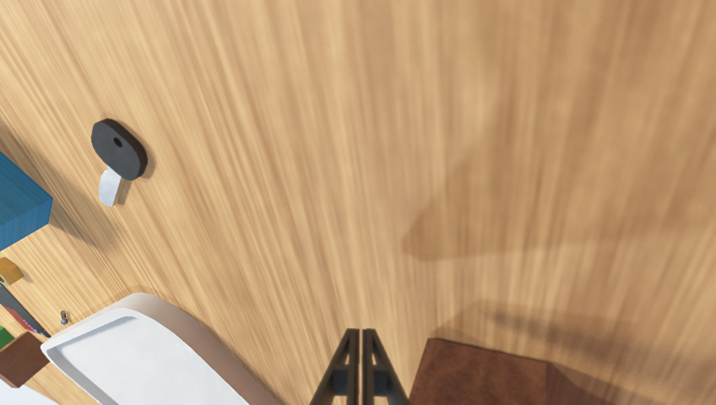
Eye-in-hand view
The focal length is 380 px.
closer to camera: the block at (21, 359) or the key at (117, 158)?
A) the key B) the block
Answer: A
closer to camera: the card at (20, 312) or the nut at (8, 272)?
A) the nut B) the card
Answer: A
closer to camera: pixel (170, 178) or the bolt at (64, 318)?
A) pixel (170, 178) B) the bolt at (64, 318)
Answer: A
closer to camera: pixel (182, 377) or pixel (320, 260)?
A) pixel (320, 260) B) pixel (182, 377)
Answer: A
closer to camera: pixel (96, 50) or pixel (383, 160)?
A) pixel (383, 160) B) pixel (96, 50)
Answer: A
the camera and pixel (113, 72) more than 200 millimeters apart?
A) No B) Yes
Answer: A
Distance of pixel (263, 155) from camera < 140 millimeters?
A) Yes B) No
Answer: A
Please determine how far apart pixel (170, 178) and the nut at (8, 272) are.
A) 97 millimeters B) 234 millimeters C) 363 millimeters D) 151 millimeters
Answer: B
